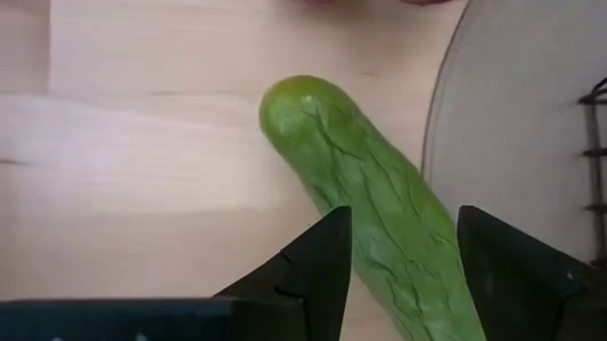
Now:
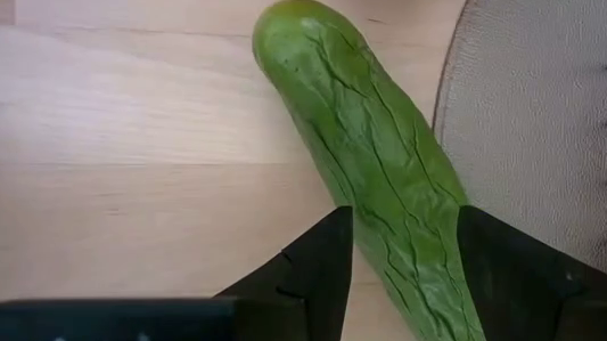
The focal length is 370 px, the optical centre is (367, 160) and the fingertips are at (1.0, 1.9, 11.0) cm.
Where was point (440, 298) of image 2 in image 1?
[444, 333]
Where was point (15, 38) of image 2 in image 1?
[47, 105]
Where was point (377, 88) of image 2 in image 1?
[372, 150]
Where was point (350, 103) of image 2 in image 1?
[348, 166]
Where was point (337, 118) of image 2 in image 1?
[337, 179]
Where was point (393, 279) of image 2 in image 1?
[400, 318]
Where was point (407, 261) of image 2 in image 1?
[410, 302]
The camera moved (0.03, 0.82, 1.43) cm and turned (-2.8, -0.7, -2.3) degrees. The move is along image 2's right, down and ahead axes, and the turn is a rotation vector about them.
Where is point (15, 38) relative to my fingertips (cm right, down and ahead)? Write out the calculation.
Same point in image 1: (47, 105)
Lens distortion: small
Without the rotation = (47, 105) rotated by (2.8, 0.7, 2.3) degrees = (55, 74)
Disparity in x = 55 − 15 = 40 px
Pixels from centre = 55 − 367 = -312 px
Depth = (focal length × move right − pixels from centre × move ahead) ÷ disparity = (370 × 0.03 − (-312) × 1.43) ÷ 40 = (11.1 − (-446.16)) ÷ 40 = 457.26 ÷ 40 = 11.4 cm
Right of the camera ≈ -11.0 cm
Down from the camera ≈ -3.8 cm
From the fingertips = (right, down, depth) − fingertips = (-11.0, -3.8, 11.4) − (1.0, 1.9, 11.0) = (-12.0, -5.7, 0.4) cm
Between the fingers? no
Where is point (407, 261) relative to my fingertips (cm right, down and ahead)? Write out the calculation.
Same point in image 1: (410, 302)
Lens distortion: too large to triangulate
Estimated depth ≈ 11.9 cm
Right of the camera = (x − centre x) × depth ÷ focal length = (407 − 367) × 11.9 ÷ 370 = 1.3 cm
Down from the camera = (y − centre y) × depth ÷ focal length = (261 − 160) × 11.9 ÷ 370 = 3.2 cm
From the fingertips = (right, down, depth) − fingertips = (1.3, 3.2, 11.9) − (1.0, 1.9, 11.0) = (0.3, 1.3, 0.9) cm
Between the fingers? maybe
